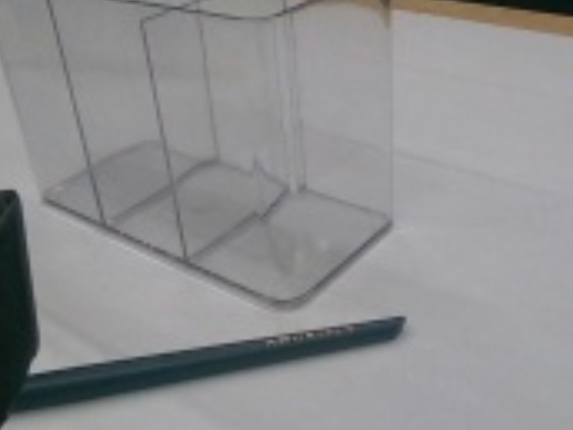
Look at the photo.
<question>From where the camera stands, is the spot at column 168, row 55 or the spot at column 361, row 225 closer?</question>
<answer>spot at column 168, row 55</answer>
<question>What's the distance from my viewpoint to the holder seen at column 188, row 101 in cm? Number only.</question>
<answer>19.4</answer>
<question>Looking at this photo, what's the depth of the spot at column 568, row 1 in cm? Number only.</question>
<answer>176.5</answer>
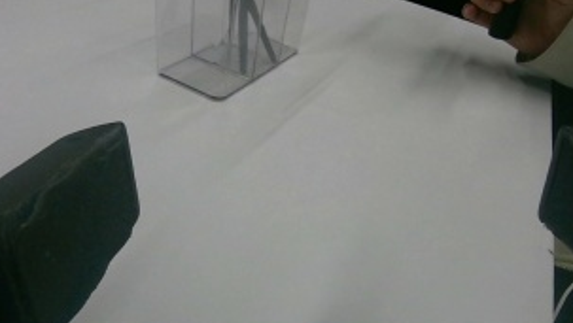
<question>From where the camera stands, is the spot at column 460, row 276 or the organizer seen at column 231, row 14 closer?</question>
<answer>spot at column 460, row 276</answer>
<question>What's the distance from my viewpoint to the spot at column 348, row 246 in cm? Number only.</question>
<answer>21.0</answer>
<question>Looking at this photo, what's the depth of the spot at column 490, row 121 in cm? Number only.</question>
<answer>34.7</answer>
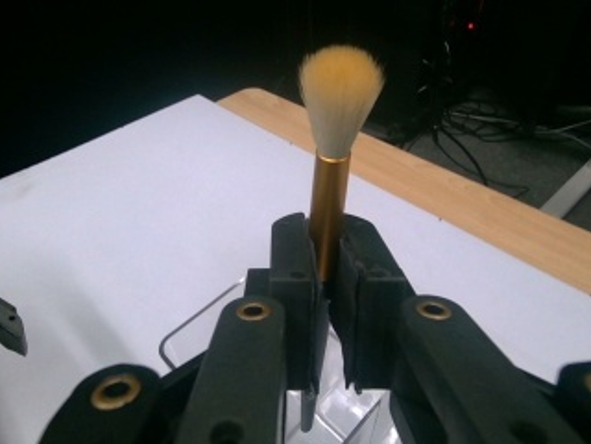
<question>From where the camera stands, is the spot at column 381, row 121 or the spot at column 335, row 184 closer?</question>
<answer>spot at column 335, row 184</answer>
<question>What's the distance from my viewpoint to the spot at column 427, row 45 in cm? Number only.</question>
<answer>155.5</answer>
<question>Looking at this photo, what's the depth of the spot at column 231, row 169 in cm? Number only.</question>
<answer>45.6</answer>
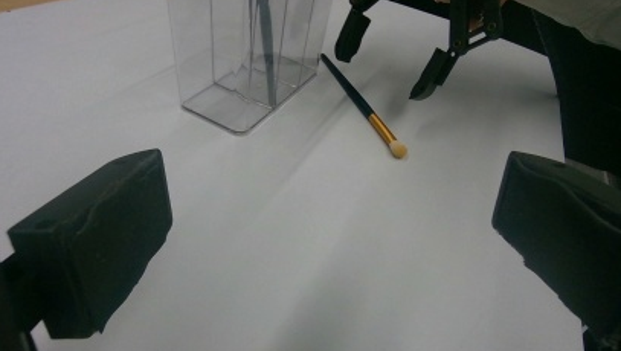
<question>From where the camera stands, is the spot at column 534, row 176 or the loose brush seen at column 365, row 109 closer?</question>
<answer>spot at column 534, row 176</answer>
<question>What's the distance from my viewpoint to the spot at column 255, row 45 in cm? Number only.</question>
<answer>19.9</answer>
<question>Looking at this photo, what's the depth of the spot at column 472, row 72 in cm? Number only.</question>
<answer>39.0</answer>
